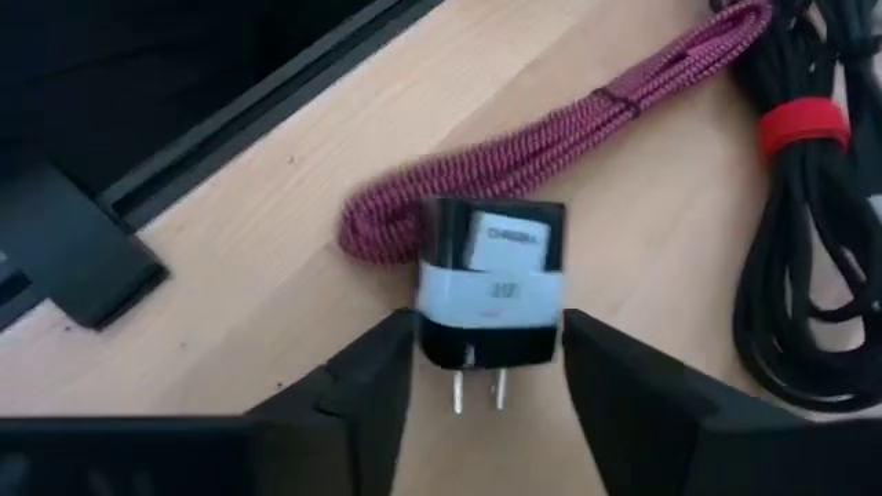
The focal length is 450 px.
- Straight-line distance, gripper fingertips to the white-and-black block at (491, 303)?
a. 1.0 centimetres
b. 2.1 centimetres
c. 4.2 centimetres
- a
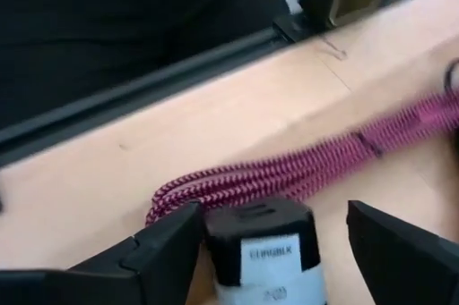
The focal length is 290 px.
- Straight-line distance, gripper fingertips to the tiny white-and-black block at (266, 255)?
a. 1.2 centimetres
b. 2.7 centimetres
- b
